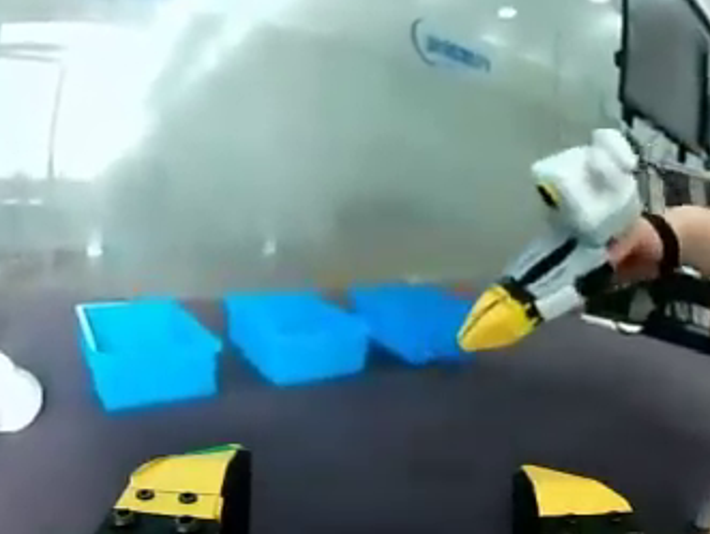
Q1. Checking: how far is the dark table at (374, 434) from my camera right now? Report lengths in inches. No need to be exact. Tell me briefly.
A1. It's about 14 inches away.

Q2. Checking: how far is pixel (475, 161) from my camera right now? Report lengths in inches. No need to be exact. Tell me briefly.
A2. It's about 40 inches away.

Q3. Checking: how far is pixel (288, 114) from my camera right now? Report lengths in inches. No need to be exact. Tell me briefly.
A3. It's about 30 inches away.

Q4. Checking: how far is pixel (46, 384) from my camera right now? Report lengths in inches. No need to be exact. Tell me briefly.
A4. It's about 14 inches away.

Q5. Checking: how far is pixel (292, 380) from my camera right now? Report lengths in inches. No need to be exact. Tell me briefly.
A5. It's about 17 inches away.

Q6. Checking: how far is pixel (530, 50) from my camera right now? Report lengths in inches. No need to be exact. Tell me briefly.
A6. It's about 41 inches away.

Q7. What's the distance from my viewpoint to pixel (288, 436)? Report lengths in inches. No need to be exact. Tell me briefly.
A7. Approximately 13 inches.

